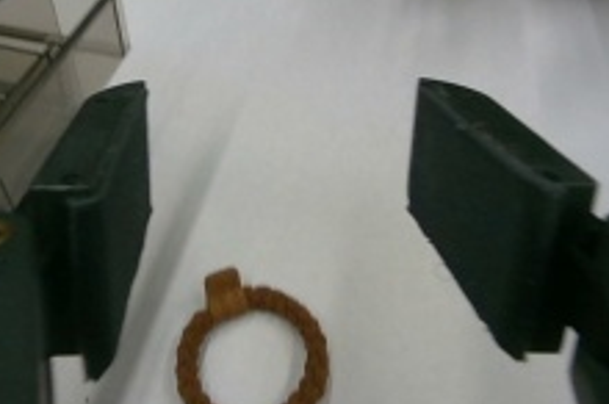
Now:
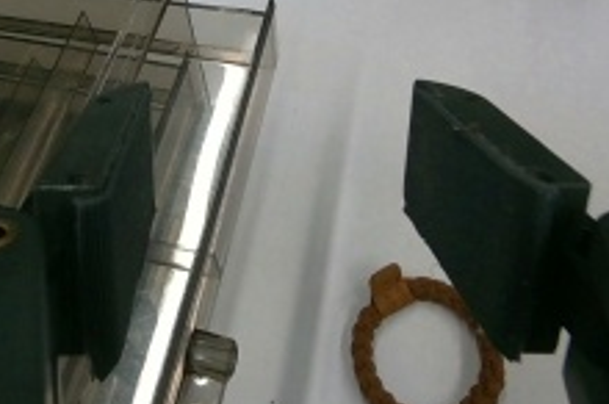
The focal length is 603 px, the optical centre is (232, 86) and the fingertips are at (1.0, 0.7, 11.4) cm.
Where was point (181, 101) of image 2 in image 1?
[44, 97]
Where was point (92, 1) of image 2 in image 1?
out of view
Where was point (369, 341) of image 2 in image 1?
[197, 345]
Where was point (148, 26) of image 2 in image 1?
out of view
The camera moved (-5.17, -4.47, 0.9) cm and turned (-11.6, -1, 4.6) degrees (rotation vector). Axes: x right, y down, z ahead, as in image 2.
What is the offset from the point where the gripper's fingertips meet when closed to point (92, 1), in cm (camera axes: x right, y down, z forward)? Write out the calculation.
Same point in image 1: out of view, so can't triangulate
Depth by eye: about 19.1 cm
Right of the camera = (x - centre x) * depth / focal length = (92 - 232) * 19.1 / 603 = -4.4 cm
Down from the camera = (y - centre y) * depth / focal length = (1 - 86) * 19.1 / 603 = -2.7 cm
Offset = (right, down, depth) - fingertips = (-4.4, -2.7, 19.1) - (1.0, 0.7, 11.4) = (-5.4, -3.4, 7.7) cm
Would the fingertips close on that exact spot? no
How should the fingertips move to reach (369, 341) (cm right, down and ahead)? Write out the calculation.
Same point in image 1: (197, 345)
Lens distortion: small
Corrected for the turn = (197, 345) rotated by (11.6, 1, -4.6) degrees = (224, 212)
Disparity in x = 224 - 369 = -145 px
Pixels from centre = 224 - 232 = -8 px
Depth = (focal length * move right - pixels from centre * move ahead) / disparity = (603 * (-5.17) - (-8) * 0.9) / (-145) = (-3117.51 - (-7.2)) / (-145) = -3110.31 / (-145) = 21.5 cm
Right of the camera = (x - centre x) * depth / focal length = (369 - 232) * 21.5 / 603 = 4.9 cm
Down from the camera = (y - centre y) * depth / focal length = (341 - 86) * 21.5 / 603 = 9.1 cm
Offset = (right, down, depth) - fingertips = (4.9, 9.1, 21.5) - (1.0, 0.7, 11.4) = (3.9, 8.4, 10.1) cm
Would the fingertips close on that exact spot? no
